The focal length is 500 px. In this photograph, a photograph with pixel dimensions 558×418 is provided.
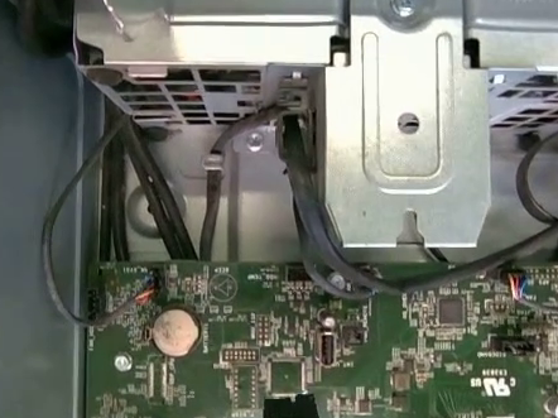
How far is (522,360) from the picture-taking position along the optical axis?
22.7 cm

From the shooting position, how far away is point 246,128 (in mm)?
215

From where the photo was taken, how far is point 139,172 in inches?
9.05

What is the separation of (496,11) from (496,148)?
11.0cm

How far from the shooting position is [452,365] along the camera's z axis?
226mm

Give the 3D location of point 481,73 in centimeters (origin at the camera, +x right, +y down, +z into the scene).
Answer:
(5.9, -4.0, 14.8)

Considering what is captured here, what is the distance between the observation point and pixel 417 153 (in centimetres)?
14.6

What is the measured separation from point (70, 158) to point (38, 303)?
0.061 m

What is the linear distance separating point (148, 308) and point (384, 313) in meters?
0.105

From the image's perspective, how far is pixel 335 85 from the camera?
146mm

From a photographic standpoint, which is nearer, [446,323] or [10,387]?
[10,387]

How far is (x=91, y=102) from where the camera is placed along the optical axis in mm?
218

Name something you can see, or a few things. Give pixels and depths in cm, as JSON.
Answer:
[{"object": "perforated sheet-metal drive cage", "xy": [404, 143], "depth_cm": 14.5}, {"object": "round coin battery", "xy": [173, 331], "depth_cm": 21.4}]

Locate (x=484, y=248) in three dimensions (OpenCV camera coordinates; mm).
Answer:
(98, 19, 243)

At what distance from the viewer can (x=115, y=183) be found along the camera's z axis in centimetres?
23.5

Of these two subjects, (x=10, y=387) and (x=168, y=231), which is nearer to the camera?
(x=10, y=387)

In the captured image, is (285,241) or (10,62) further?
(285,241)

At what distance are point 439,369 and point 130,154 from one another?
171mm
